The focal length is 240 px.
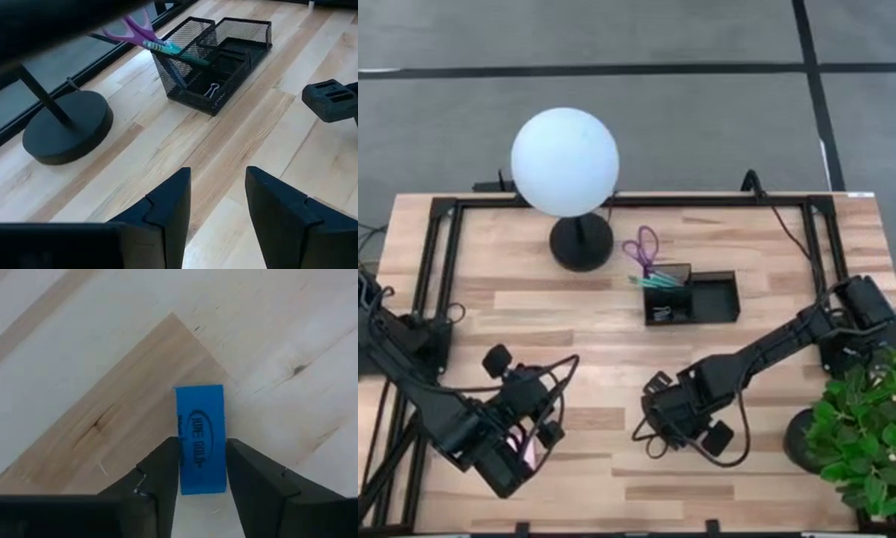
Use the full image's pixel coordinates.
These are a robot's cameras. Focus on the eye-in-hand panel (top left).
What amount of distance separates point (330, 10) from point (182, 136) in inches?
17.24

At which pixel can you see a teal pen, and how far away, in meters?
(174, 49), 0.363 meters

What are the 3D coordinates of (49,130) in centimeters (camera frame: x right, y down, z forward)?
(-21.6, -0.7, 42.0)

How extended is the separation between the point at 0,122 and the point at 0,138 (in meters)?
2.04

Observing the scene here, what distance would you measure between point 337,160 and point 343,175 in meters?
0.02

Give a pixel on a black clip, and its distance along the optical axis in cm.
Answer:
(212, 89), 40.9 cm

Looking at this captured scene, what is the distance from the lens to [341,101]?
0.760 feet

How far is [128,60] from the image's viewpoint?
555 millimetres

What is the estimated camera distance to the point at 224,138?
1.151ft

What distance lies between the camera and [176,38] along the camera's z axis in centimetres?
39.4

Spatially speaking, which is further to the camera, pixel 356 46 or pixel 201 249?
pixel 356 46

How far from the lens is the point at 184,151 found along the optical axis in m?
0.35

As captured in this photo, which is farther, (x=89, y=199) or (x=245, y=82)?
(x=245, y=82)

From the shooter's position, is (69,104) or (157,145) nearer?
(157,145)

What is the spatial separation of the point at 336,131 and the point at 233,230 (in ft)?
0.64

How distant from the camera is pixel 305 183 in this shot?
278mm

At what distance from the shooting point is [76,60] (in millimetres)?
2500

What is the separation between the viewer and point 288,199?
70 millimetres

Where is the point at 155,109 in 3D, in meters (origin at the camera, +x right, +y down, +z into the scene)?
(-0.040, -0.044, 0.429)
